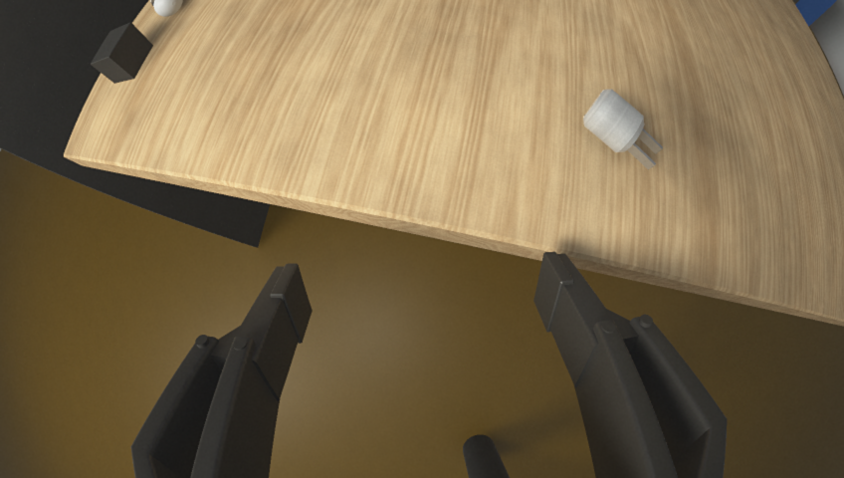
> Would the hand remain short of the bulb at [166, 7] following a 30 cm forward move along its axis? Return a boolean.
False
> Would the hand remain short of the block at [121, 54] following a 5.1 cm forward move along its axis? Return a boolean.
True
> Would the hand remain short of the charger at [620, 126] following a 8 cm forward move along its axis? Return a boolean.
False
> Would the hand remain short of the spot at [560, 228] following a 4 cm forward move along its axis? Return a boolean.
False
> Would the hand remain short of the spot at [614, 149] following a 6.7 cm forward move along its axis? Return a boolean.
False
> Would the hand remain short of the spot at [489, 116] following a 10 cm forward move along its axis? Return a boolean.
False
